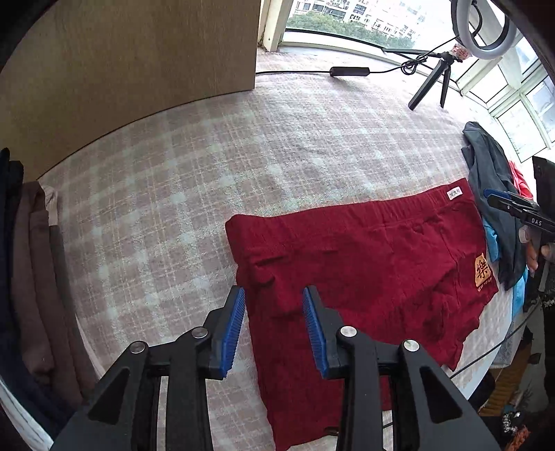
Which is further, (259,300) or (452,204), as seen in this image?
(452,204)

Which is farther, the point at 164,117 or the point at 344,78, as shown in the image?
the point at 344,78

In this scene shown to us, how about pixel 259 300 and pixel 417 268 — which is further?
pixel 417 268

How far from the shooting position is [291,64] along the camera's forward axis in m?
0.27

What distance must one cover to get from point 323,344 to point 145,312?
0.16 m

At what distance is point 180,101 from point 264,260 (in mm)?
219

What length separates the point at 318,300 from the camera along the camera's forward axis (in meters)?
0.10

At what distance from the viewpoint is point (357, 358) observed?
0.06m

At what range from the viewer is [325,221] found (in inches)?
7.73

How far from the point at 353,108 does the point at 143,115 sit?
29.1 cm

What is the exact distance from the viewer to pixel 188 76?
184 mm

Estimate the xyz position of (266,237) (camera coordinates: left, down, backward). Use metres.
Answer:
(0.007, 0.002, -0.182)

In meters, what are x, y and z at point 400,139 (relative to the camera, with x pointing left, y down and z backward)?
(-0.195, -0.148, -0.265)

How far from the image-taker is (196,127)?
8.18 inches

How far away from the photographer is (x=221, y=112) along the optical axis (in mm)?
219

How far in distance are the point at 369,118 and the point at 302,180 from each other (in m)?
0.17

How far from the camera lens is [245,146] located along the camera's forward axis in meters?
0.21

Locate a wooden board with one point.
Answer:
(139,59)
